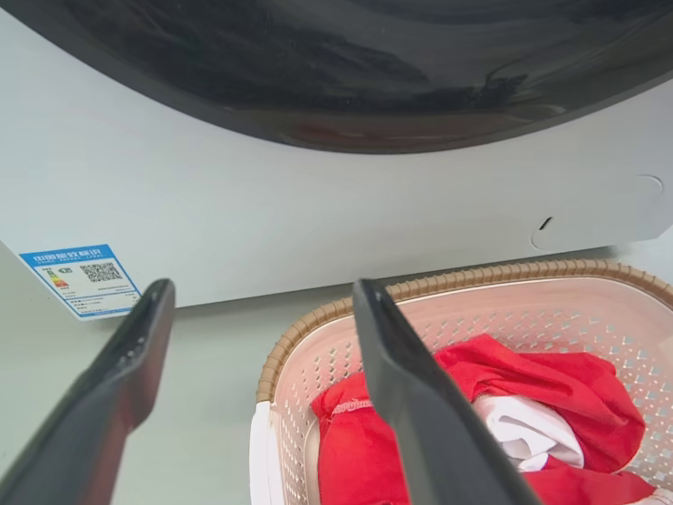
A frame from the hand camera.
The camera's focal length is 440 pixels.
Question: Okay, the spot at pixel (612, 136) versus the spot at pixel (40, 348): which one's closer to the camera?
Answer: spot at pixel (612, 136)

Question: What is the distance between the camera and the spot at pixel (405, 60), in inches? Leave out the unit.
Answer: 7.9

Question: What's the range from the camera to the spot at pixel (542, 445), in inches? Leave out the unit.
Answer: 12.8

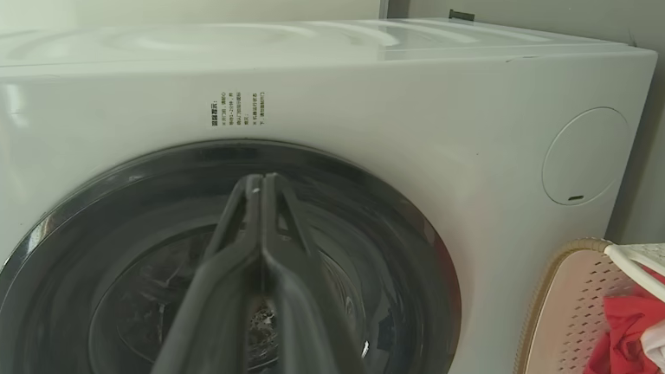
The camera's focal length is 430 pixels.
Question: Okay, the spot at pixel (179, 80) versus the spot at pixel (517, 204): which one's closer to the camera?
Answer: spot at pixel (179, 80)

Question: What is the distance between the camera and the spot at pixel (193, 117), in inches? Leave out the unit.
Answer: 14.4

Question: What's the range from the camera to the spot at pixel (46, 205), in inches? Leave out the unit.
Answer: 14.2

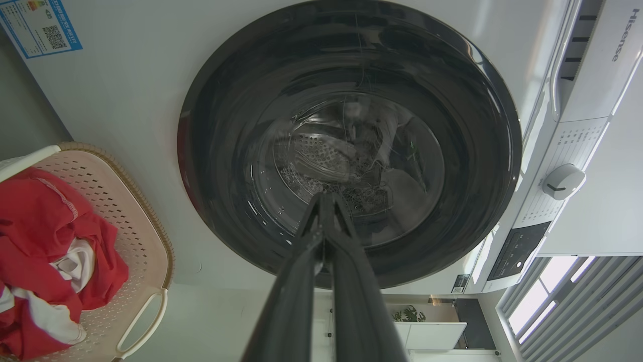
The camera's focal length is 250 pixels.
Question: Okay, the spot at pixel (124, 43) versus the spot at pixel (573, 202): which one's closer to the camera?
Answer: spot at pixel (124, 43)

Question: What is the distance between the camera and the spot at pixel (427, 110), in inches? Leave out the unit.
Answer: 12.1

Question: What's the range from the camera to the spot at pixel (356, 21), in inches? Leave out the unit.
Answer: 9.9

